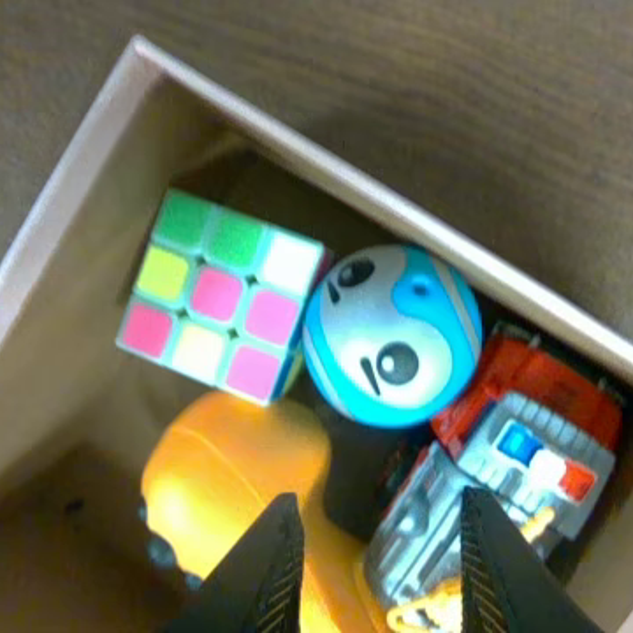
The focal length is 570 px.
**Question:** In camera-relative terms, what left/right, up/down and forward/back movement carries the blue ball at 394,326 to the position of the pastel puzzle cube at 231,271?
A) 5 centimeters to the right / 2 centimeters up / 1 centimeter forward
B) 5 centimeters to the left / 2 centimeters up / 1 centimeter forward
**Answer:** B) 5 centimeters to the left / 2 centimeters up / 1 centimeter forward

**Question:** In the robot's view, is the pastel puzzle cube at 231,271 wider than 7.7 centimeters?
A) No
B) Yes
**Answer:** A) No

**Question:** Would the blue ball at 394,326 be too wide to fit between fingers spread 3 centimeters apart?
A) Yes
B) No
**Answer:** A) Yes

